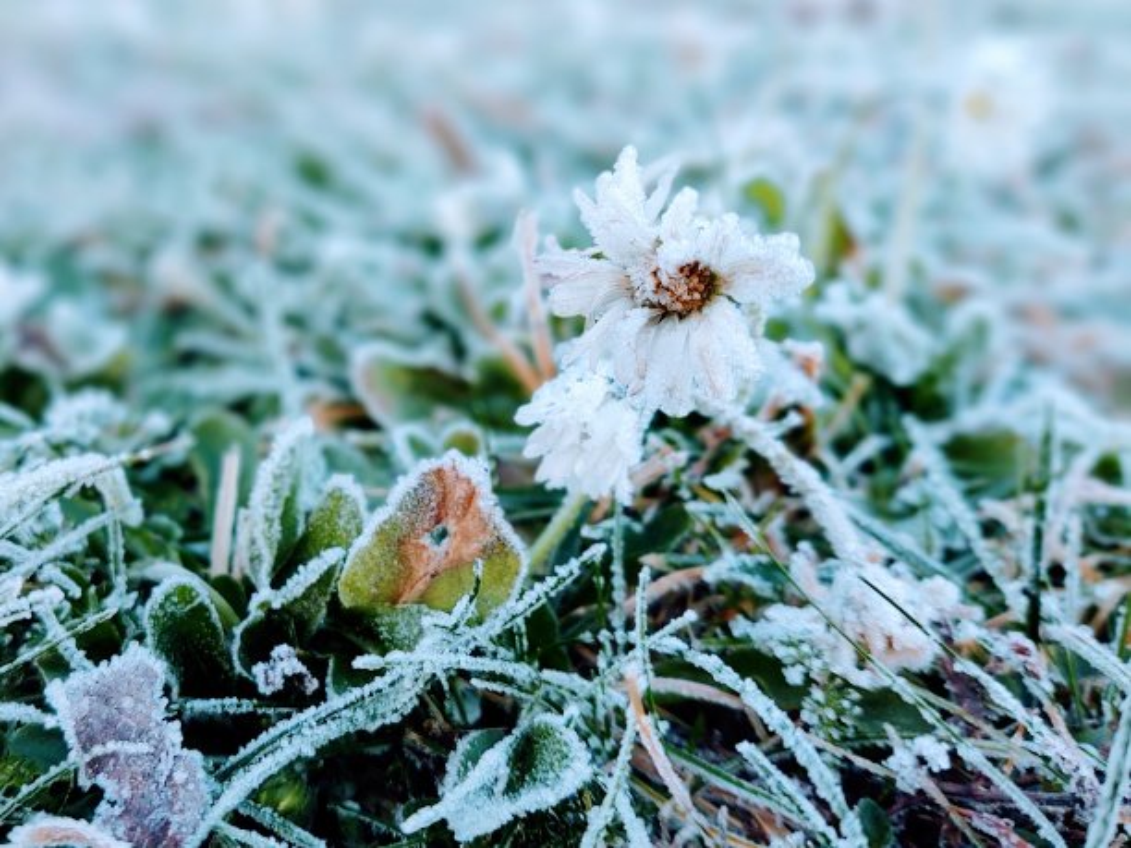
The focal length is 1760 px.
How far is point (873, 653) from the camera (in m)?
0.150
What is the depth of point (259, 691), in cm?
15.3
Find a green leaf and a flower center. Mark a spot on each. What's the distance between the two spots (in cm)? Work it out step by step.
Green leaf: pixel (287, 610), depth ≈ 15.5 cm
Flower center: pixel (681, 289), depth ≈ 14.0 cm
Offset in the image plane ≈ 4.3 cm
Depth offset = 15.5 − 14.0 = 1.5 cm
Distance = √(offset in the image plane² + depth offset²) = √(4.3² + 1.5²) = 4.6 cm
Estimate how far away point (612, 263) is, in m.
0.141
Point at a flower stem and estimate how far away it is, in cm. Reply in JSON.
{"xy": [555, 531], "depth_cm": 16.1}
